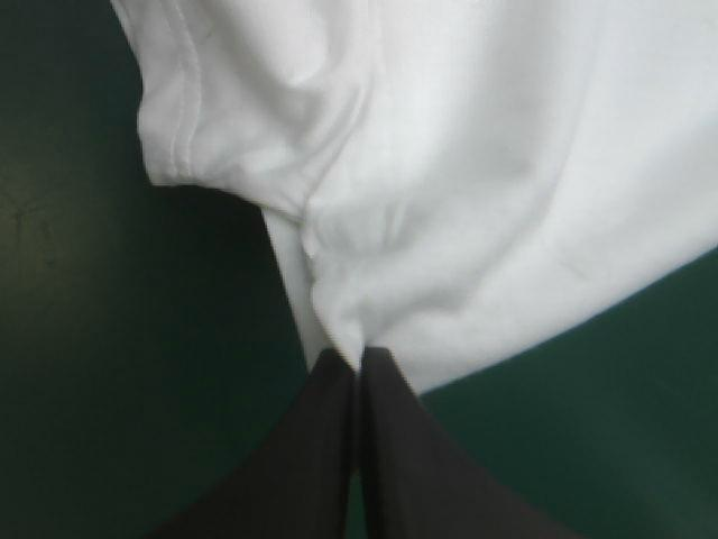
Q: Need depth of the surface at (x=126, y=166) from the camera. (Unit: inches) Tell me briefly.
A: The surface at (x=126, y=166) has a depth from the camera of 7.2 inches.
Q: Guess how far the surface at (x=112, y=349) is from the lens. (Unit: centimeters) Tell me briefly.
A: The range from the camera to the surface at (x=112, y=349) is 19.7 centimeters.
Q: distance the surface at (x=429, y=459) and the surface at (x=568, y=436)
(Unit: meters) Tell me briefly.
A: The 3D distance between the surface at (x=429, y=459) and the surface at (x=568, y=436) comes to 0.187 meters.
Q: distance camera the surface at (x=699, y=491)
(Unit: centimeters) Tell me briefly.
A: In this image, the depth of the surface at (x=699, y=491) is roughly 25.5 centimeters.
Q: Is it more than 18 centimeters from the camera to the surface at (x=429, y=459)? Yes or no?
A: No
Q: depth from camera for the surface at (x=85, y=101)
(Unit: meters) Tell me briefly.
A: The surface at (x=85, y=101) has a depth from the camera of 0.175 meters.
